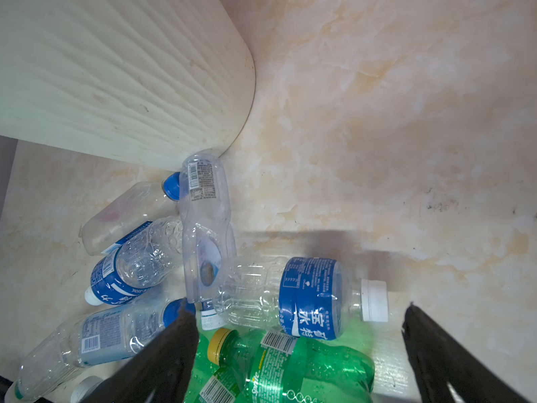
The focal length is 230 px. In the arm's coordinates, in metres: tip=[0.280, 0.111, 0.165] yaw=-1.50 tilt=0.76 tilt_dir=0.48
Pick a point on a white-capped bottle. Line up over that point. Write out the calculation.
White-capped bottle: pixel (301, 296)
Spot straight below the gripper: (341, 281)
Offset right in the picture: about -0.031 m
Offset up in the picture: about -0.010 m
Picture right, in the arm's axes = (cos(yaw), sin(yaw)) = (cos(-1.50), sin(-1.50)) = (0.071, -0.997)
Picture up, in the arm's axes = (-sin(yaw), cos(yaw)) = (0.997, 0.071)
Move = offset right * picture right + offset up * picture up = -0.031 * (0.071, -0.997) + (-0.010) * (0.997, 0.071) = (-0.012, 0.030) m
Goal = tip + move = (0.280, 0.111) + (-0.012, 0.030) = (0.268, 0.141) m
Length of the move = sqrt((-0.012)^2 + 0.030^2) = 0.032 m
Lined up already (within 0.02 m)? 0.032 >= 0.02, so no
